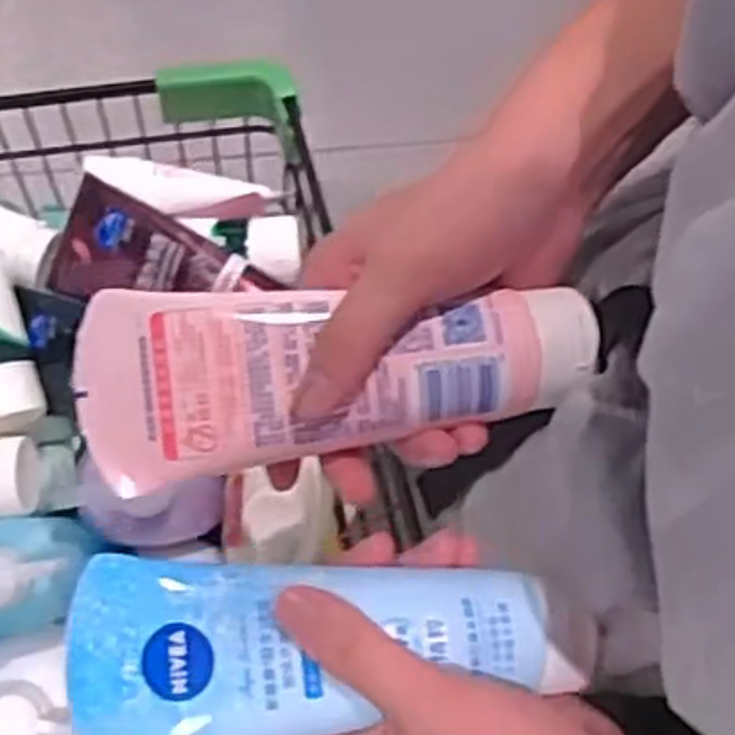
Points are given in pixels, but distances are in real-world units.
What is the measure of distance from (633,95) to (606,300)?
7.0cm

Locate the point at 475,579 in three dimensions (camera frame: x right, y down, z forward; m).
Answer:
(0.037, 0.073, 0.383)

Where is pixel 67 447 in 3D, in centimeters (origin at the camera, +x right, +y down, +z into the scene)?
(-18.7, 5.0, 67.7)

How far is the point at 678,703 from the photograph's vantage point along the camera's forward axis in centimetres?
29.8

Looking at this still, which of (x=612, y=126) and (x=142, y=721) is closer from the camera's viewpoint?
(x=142, y=721)

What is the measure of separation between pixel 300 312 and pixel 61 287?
0.312m

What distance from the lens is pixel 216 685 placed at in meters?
0.339

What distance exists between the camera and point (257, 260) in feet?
2.138

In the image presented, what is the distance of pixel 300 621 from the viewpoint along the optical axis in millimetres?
342

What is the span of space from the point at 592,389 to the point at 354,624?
0.112m

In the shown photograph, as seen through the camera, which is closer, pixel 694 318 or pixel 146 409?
pixel 694 318

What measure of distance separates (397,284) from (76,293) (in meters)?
0.331

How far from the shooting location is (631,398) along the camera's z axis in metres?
0.367

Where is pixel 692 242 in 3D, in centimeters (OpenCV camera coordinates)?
(8.6, -3.3, 30.2)

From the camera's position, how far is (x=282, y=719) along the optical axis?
1.126 feet

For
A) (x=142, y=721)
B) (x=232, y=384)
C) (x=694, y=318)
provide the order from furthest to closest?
(x=232, y=384) > (x=142, y=721) > (x=694, y=318)

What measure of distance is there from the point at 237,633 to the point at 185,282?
322 mm

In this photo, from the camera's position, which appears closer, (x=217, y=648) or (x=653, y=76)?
(x=217, y=648)

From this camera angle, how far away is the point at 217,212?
2.230 feet

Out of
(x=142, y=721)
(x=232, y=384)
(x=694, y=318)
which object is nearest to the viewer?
(x=694, y=318)

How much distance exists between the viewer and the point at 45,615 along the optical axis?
636 mm

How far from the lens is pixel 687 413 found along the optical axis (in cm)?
28.8
